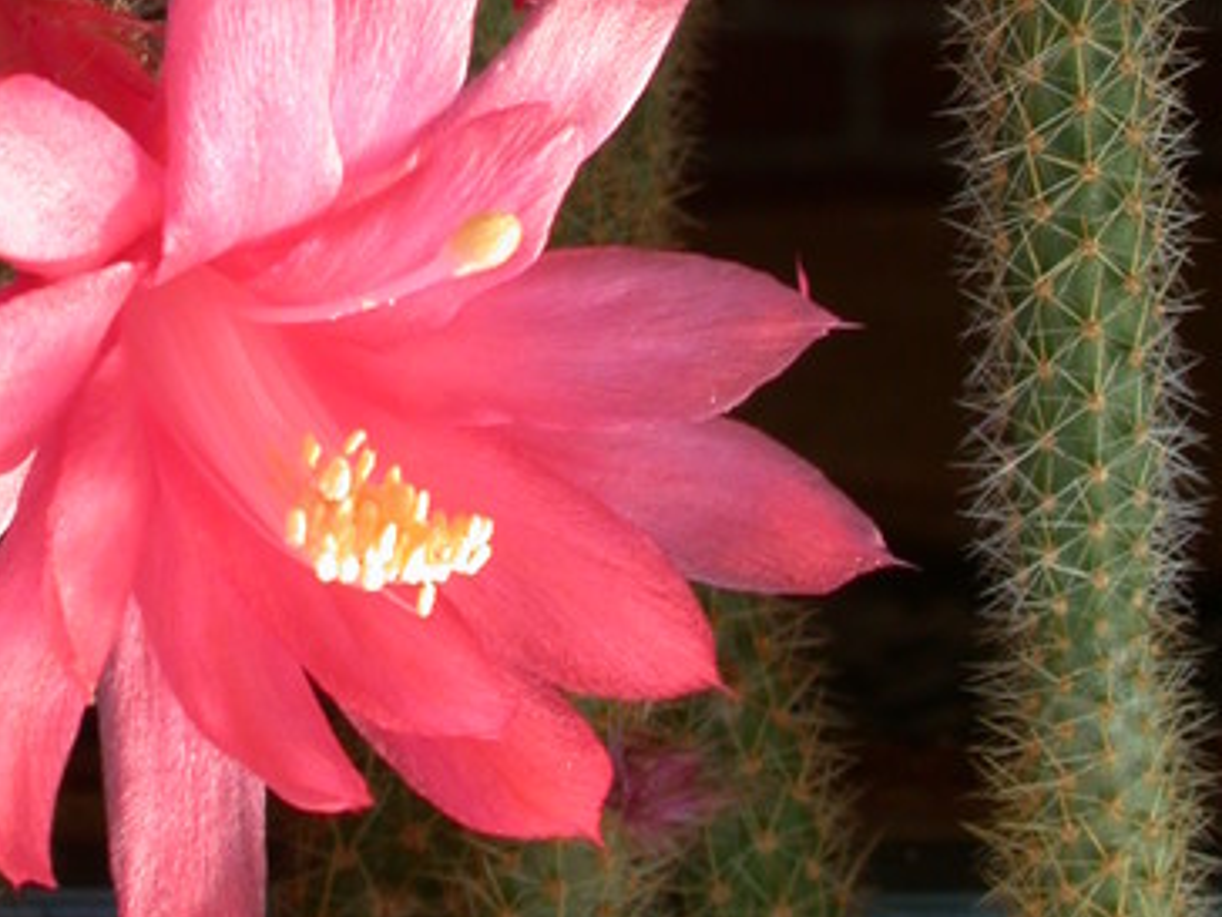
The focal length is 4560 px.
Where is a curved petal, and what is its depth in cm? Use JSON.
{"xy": [189, 898], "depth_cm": 26.8}
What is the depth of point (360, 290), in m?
0.258
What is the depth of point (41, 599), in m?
0.257
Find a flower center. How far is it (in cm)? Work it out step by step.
Position in the image: (381, 525)
Opposite edges: (307, 492), (478, 572)
Apparent span = √((478 - 307)² + (572 - 492)²) = 189 px
Actual span ≈ 1.1 cm
Distance = focal length · actual span / apparent span = 4560 · 1.1 / 189 = 26.5 cm
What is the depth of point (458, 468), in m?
0.270
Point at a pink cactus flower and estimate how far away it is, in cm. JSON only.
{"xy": [240, 364], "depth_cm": 26.2}
